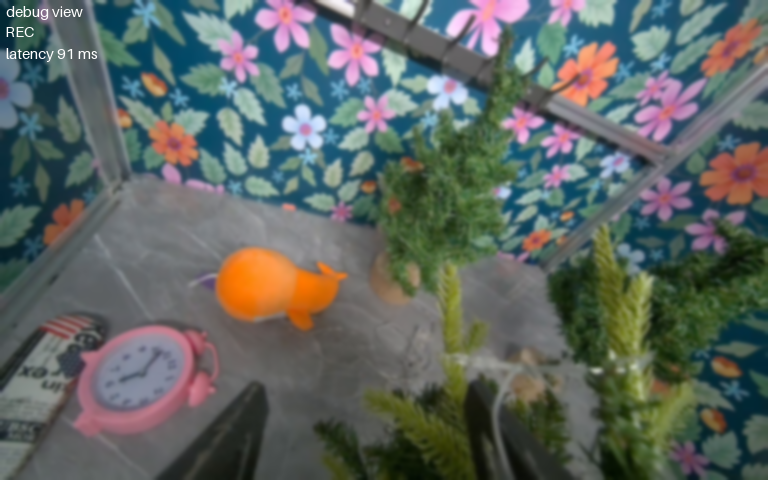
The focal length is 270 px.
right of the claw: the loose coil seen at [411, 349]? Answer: Yes
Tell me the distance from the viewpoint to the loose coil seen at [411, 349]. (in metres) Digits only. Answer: 0.506
